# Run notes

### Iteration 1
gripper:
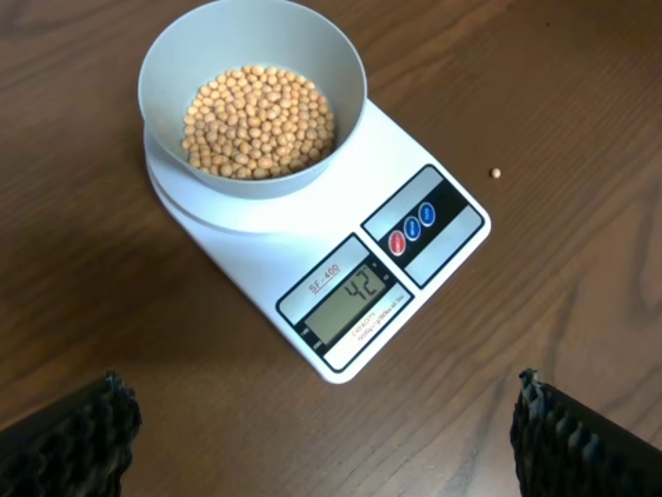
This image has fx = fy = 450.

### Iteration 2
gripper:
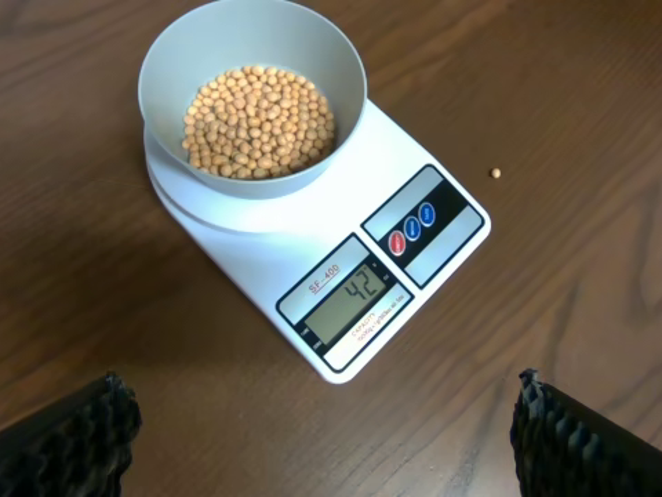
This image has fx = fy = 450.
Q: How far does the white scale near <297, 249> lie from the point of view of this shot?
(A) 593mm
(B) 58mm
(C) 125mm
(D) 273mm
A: (D) 273mm
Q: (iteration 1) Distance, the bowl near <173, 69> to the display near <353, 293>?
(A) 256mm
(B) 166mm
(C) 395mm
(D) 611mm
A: (B) 166mm
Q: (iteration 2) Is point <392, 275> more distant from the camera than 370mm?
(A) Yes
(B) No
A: (B) No
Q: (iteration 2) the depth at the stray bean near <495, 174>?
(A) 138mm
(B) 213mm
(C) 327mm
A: (C) 327mm
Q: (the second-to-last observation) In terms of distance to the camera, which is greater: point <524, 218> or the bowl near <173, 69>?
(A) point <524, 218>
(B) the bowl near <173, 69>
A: (A) point <524, 218>
